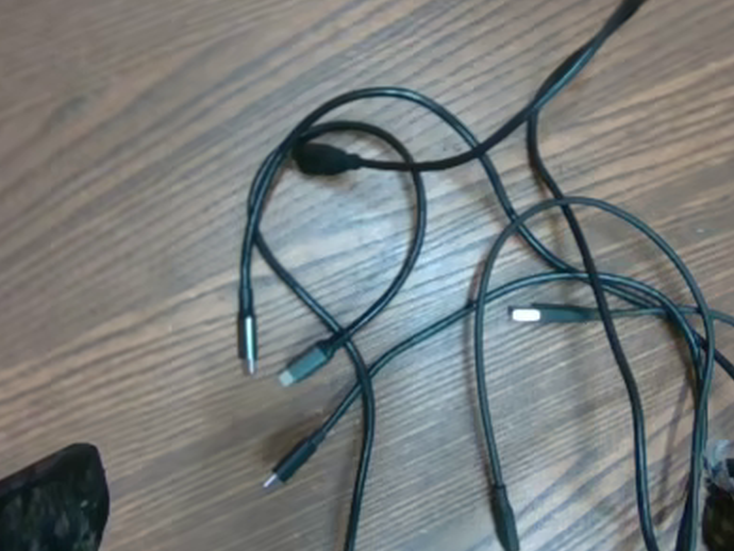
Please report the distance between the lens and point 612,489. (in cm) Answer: Around 31.2 centimetres
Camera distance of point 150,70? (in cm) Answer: Around 33.7 centimetres
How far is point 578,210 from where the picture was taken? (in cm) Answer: Around 32.9 centimetres
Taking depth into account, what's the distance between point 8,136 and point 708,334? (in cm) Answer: Around 38.2 centimetres
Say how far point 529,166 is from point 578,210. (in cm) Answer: Around 3.6 centimetres
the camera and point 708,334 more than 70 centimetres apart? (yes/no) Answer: No
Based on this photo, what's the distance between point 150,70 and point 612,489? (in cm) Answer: Around 33.1 centimetres
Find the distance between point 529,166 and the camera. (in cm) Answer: Around 33.1 centimetres
